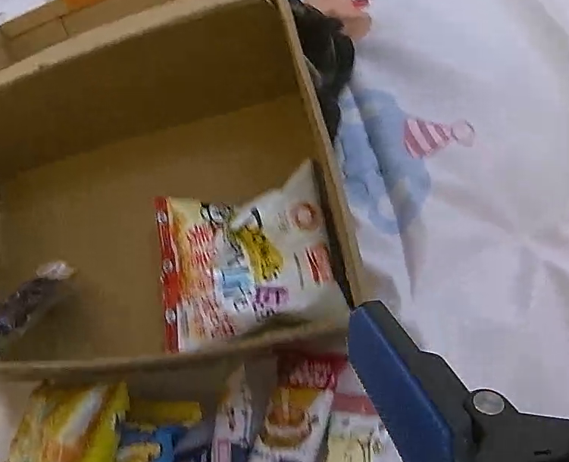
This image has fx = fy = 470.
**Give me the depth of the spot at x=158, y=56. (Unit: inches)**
Approx. 10.6 in.

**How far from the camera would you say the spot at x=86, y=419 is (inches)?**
Approx. 8.3 in.

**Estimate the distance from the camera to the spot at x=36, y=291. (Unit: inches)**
Approx. 10.6 in.

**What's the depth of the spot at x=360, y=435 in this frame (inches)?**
Approx. 8.8 in.

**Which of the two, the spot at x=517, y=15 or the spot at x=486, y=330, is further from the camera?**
The spot at x=517, y=15.

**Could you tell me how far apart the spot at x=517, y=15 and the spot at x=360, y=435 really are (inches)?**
Approx. 12.7 in.

